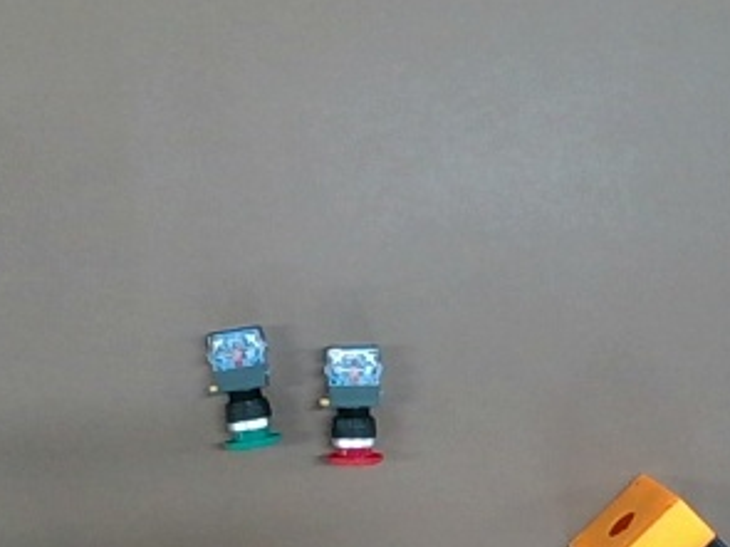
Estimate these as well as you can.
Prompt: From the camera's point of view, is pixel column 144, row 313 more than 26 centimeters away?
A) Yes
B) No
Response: A

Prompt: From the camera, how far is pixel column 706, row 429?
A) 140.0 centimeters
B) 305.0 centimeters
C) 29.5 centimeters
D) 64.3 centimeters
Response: D

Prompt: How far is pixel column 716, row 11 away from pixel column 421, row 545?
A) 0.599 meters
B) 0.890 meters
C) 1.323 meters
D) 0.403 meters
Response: D

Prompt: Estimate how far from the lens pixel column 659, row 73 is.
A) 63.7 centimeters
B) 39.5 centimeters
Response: A

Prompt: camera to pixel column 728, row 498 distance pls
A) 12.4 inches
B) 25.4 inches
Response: B

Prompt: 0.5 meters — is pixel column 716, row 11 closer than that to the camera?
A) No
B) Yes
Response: A

